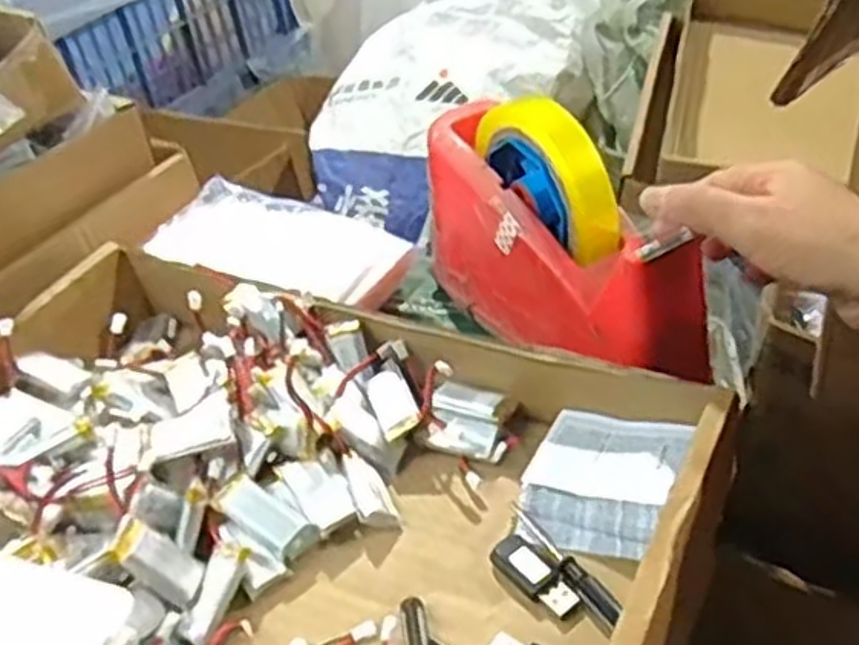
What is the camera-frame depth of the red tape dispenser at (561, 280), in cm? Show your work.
Edges: (430, 247), (701, 248)
Physical span across the line of sight ≈ 14.3 cm
Span in pixels = √((701 - 430)² + (248 - 247)²) = 271 px
Focal length ≈ 910 px
Depth = focal length × physical span / span in pixels = 910 × 14.3 / 271 = 48.0 cm
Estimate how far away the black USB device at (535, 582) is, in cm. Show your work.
Edges: (498, 542), (577, 611)
Physical span across the line of sight ≈ 4.6 cm
Span in pixels = √((577 - 498)² + (611 - 542)²) = 105 px
Depth = focal length × physical span / span in pixels = 910 × 4.6 / 105 = 39.9 cm
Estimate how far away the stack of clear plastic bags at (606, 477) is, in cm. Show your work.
Edges: (522, 475), (669, 495)
Physical span across the line of sight ≈ 6.9 cm
Span in pixels = √((669 - 522)² + (495 - 475)²) = 148 px
Depth = focal length × physical span / span in pixels = 910 × 6.9 / 148 = 42.4 cm
